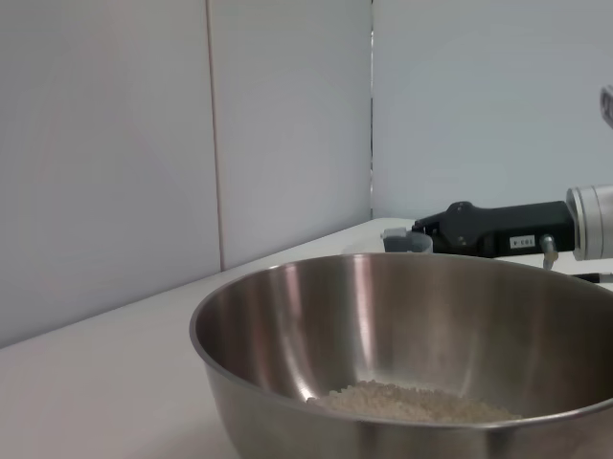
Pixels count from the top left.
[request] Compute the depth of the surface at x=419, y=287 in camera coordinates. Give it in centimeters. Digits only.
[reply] 39.1
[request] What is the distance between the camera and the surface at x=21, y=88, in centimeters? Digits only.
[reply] 48.2
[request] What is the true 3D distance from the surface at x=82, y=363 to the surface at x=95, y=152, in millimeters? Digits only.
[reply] 198
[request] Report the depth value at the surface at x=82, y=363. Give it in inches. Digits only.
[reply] 18.0
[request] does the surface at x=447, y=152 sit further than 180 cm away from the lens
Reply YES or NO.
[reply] NO
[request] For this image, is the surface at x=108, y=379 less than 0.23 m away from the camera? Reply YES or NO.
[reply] NO
